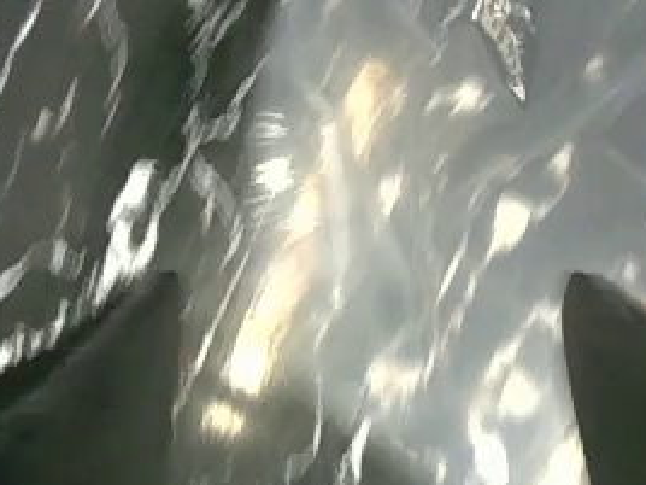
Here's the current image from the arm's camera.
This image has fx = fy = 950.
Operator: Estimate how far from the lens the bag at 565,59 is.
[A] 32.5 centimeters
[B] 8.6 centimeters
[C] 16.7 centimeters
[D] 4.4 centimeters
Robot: A
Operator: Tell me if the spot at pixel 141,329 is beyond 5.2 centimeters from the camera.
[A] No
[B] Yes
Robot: B
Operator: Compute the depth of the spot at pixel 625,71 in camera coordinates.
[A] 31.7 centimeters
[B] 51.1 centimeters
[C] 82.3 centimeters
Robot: A
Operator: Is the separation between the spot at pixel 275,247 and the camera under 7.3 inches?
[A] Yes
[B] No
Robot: B
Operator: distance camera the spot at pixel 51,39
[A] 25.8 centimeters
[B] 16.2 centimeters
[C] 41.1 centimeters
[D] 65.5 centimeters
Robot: C
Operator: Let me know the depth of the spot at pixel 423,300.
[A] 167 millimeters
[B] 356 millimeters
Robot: B
